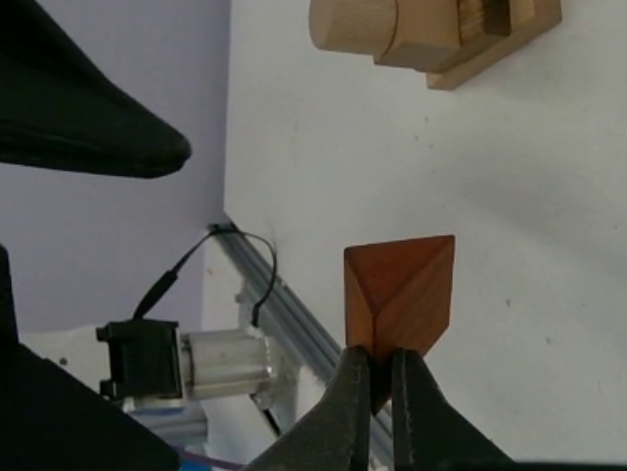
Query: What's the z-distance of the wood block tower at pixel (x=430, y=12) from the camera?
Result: 28.2 cm
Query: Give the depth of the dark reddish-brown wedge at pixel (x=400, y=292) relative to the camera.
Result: 13.8 cm
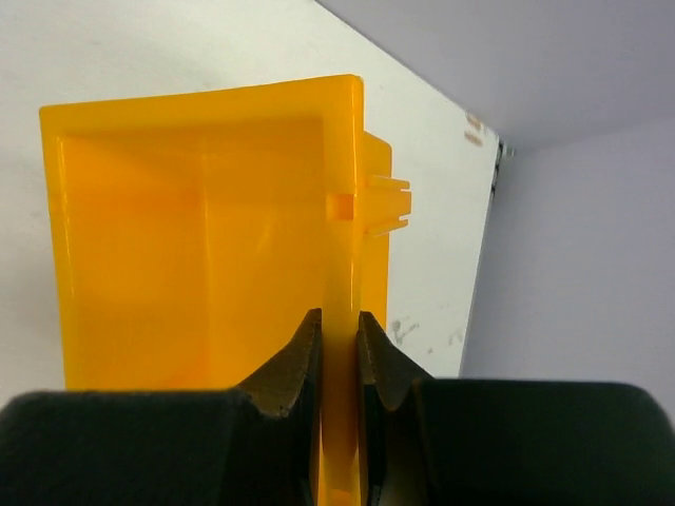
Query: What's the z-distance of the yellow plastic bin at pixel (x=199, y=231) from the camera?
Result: 20.0 cm
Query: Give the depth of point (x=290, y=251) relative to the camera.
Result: 19.3 cm
